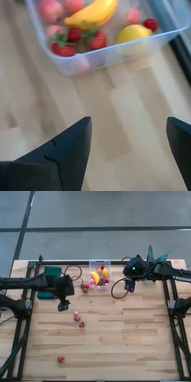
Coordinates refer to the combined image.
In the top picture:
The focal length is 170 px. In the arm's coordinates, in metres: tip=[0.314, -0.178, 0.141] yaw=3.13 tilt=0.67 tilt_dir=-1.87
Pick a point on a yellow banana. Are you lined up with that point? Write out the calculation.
Yellow banana: at (91, 13)
Where the gripper would land if lowered vertically: (103, 135)
Offset right in the image ≈ -0.028 m
Offset up in the image ≈ 0.173 m
Image right, in the arm's axes = (cos(yaw), sin(yaw)) = (cos(3.13), sin(3.13)) = (-1.000, 0.012)
Image up, in the arm's axes = (-sin(yaw), cos(yaw)) = (-0.012, -1.000)
Move = offset right × image right + offset up × image up = -0.028 × (-1.000, 0.012) + 0.173 × (-0.012, -1.000) = (0.026, -0.173) m
Goal = tip + move = (0.314, -0.178) + (0.026, -0.173) = (0.340, -0.351) m
Length of the move = √(0.026² + (-0.173)²) = 0.175 m
Lined up (within 0.02 m)? 0.175 ≥ 0.02, so no
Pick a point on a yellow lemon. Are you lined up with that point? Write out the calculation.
Yellow lemon: at (134, 34)
Where the gripper would land if lowered vertically: (103, 135)
Offset right in the image ≈ 0.036 m
Offset up in the image ≈ 0.143 m
Image right, in the arm's axes = (cos(yaw), sin(yaw)) = (cos(3.13), sin(3.13)) = (-1.000, 0.012)
Image up, in the arm's axes = (-sin(yaw), cos(yaw)) = (-0.012, -1.000)
Move = offset right × image right + offset up × image up = 0.036 × (-1.000, 0.012) + 0.143 × (-0.012, -1.000) = (-0.038, -0.143) m
Goal = tip + move = (0.314, -0.178) + (-0.038, -0.143) = (0.276, -0.321) m
Length of the move = √((-0.038)² + (-0.143)²) = 0.148 m
Lined up (within 0.02 m)? 0.148 ≥ 0.02, so no
